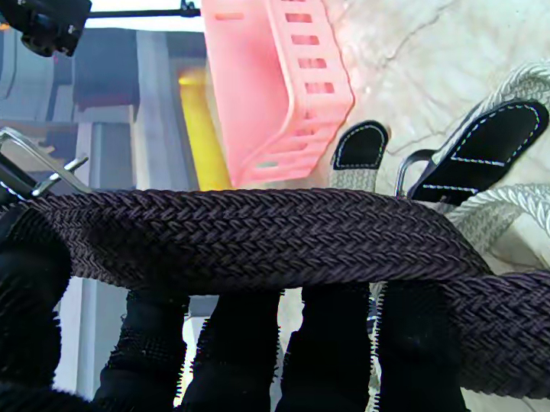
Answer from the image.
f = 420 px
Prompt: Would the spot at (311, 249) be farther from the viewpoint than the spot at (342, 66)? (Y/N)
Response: N

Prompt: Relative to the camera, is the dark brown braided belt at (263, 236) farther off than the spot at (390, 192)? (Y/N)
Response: N

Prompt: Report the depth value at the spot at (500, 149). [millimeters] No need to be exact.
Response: The depth is 200 millimetres.

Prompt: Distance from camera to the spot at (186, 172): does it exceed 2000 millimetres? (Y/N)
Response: N

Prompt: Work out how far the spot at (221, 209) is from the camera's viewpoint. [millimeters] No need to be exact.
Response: Depth: 103 millimetres.

